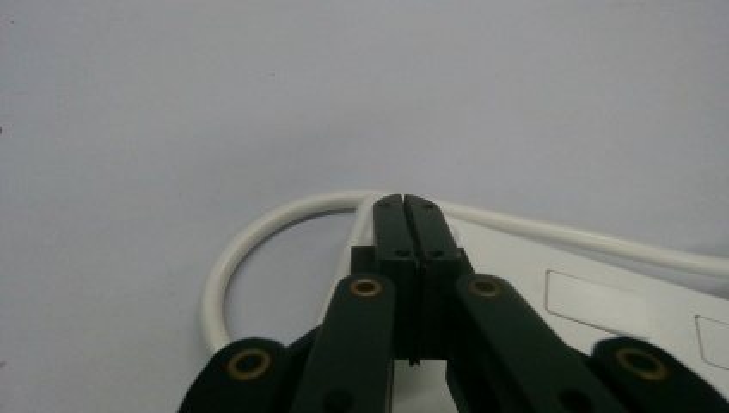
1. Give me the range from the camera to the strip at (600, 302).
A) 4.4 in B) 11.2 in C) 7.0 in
A)
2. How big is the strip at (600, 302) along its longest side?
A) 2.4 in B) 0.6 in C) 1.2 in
C)
